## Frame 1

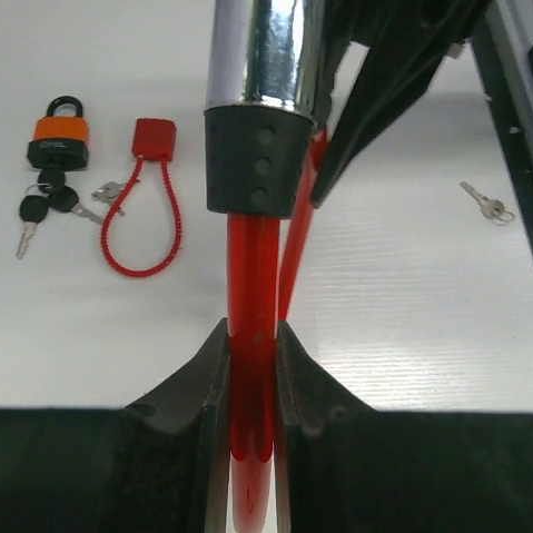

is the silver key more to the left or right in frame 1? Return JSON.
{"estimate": "left"}
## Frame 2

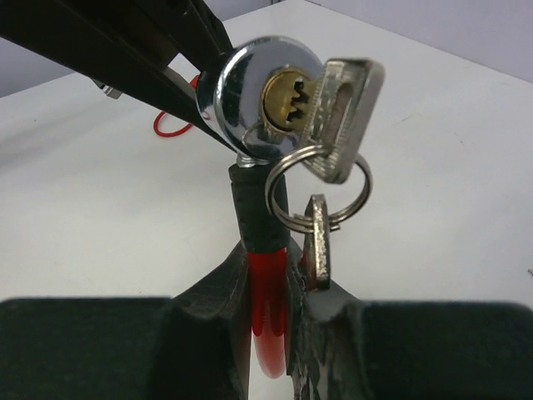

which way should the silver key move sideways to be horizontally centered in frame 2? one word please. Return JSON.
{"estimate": "left"}
